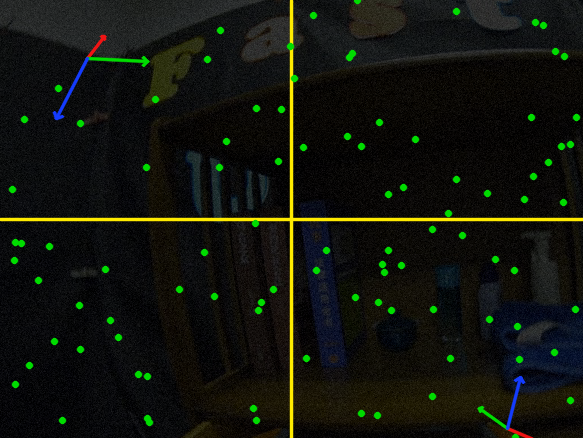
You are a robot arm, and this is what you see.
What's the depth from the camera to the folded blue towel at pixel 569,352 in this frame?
260 mm

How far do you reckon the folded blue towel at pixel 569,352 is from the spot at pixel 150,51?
1889 mm

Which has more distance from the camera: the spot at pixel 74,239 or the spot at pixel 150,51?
the spot at pixel 150,51

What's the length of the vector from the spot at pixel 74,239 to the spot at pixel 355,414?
1289 mm

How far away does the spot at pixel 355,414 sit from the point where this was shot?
314 mm

